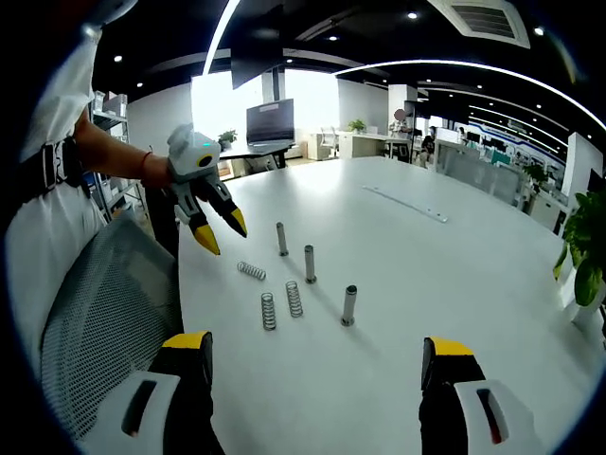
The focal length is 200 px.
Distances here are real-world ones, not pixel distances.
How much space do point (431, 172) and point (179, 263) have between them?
1.122 metres

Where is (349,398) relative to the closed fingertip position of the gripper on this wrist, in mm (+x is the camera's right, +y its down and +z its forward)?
(32, 88, 22)

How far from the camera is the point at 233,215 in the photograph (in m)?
0.297

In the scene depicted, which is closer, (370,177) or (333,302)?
(333,302)

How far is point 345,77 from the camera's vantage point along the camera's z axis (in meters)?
3.987

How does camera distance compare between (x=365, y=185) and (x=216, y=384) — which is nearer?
(x=216, y=384)

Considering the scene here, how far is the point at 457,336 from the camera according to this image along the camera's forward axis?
7.29 inches

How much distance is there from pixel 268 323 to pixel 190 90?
452.5cm

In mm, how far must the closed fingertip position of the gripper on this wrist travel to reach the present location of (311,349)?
91

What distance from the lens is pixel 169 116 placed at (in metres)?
2.592

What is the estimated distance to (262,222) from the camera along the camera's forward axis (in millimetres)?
448

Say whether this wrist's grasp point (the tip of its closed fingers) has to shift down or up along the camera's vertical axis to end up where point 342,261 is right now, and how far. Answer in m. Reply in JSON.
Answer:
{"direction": "up", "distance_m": 0.031}

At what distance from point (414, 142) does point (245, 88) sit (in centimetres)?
386.7

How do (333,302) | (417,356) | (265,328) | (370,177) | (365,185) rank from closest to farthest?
(417,356), (265,328), (333,302), (365,185), (370,177)

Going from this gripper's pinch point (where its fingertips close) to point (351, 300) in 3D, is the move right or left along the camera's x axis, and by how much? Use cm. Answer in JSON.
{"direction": "right", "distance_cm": 3.7}

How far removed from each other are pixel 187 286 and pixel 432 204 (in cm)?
64.6

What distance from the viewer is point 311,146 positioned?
4.379 m

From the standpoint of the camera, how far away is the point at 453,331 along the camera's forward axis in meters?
0.193

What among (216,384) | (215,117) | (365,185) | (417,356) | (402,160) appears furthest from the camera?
(402,160)

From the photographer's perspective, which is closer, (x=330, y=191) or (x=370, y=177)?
(x=330, y=191)

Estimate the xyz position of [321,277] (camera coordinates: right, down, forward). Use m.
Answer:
(0.014, 0.051, 0.294)

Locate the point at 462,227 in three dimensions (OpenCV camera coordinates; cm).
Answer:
(38.7, -4.0, 41.0)

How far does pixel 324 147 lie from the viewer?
4.279m

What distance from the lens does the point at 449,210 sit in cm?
48.8

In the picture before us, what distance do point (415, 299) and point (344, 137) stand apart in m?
4.171

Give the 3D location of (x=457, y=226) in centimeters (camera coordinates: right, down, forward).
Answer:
(37.2, -4.2, 41.4)

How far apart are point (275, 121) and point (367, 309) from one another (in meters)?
1.008
